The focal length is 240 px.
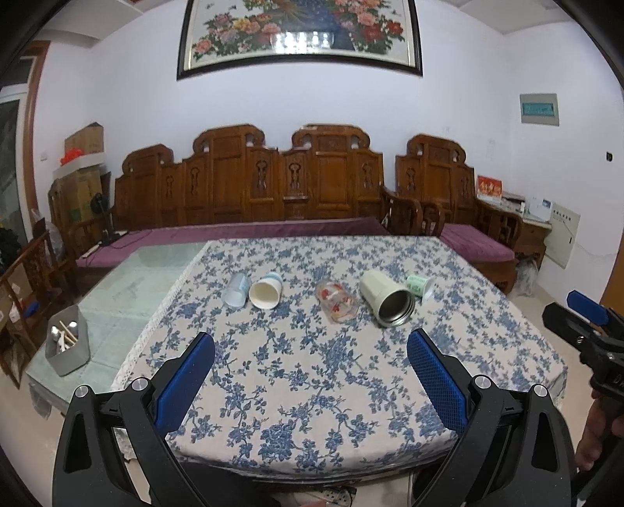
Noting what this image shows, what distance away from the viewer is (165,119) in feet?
4.304

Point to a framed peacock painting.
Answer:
(300, 35)

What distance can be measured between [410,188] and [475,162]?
2.259 ft

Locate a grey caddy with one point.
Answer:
(68, 344)

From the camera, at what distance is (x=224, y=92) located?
1.277 metres

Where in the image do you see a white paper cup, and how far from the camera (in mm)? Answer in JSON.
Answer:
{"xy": [266, 291], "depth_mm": 534}

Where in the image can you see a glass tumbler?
(336, 302)

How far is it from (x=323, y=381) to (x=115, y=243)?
167.8 centimetres

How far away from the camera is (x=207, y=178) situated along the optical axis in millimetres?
1475

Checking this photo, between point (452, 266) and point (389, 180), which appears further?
point (389, 180)

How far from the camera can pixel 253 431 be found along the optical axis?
27.8 cm

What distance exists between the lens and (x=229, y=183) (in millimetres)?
1492

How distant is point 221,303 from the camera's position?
1.836ft

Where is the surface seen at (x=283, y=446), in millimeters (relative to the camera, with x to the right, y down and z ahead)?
(-39, 249, 259)

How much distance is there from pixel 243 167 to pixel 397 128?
112.2 cm

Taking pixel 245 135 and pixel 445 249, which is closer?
pixel 445 249

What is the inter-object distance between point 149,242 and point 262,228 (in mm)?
743

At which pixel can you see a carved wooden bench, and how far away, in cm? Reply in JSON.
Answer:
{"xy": [281, 183], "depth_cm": 150.8}

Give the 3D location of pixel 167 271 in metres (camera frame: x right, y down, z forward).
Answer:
(-0.483, 0.022, 0.703)

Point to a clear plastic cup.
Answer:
(236, 291)

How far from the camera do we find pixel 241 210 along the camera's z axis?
1535 mm

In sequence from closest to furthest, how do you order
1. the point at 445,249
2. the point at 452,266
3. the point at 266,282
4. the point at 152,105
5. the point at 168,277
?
1. the point at 266,282
2. the point at 168,277
3. the point at 452,266
4. the point at 445,249
5. the point at 152,105

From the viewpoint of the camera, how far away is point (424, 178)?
1519 mm
